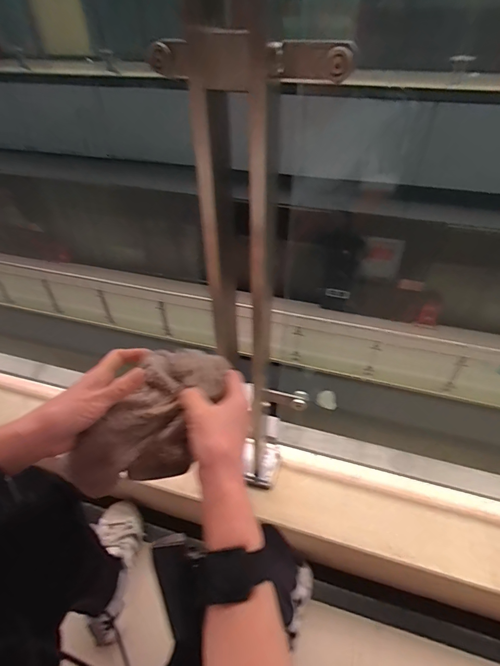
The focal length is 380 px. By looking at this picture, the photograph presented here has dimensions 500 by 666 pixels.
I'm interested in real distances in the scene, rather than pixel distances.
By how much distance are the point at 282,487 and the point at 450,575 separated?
12.44 inches

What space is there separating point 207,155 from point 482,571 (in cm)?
78.6

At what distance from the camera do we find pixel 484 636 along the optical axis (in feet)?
2.37

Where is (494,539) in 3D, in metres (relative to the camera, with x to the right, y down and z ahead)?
(0.446, 0.379, 0.695)

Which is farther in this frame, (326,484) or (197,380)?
(326,484)

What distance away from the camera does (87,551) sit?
0.46 metres

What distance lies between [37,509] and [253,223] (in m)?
0.39

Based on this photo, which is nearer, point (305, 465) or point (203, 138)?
point (203, 138)

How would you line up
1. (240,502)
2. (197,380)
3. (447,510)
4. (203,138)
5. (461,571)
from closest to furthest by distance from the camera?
(240,502)
(203,138)
(197,380)
(461,571)
(447,510)

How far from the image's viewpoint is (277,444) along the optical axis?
0.80m

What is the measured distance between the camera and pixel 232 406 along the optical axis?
372 millimetres

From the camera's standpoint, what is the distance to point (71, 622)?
0.59 meters

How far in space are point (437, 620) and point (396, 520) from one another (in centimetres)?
22.1

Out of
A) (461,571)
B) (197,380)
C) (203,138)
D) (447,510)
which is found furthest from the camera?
(447,510)

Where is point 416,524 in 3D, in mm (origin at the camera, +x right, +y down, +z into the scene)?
(313, 360, 713)

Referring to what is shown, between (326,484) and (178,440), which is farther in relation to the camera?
(326,484)

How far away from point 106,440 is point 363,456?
1.956ft

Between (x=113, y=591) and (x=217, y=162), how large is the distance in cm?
68.4

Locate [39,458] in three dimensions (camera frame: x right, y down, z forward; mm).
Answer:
(-200, 119, 361)

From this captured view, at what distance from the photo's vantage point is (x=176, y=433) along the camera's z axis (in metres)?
0.38

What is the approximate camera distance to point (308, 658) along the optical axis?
0.67m

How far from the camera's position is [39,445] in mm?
354

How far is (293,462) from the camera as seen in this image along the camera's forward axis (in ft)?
2.58
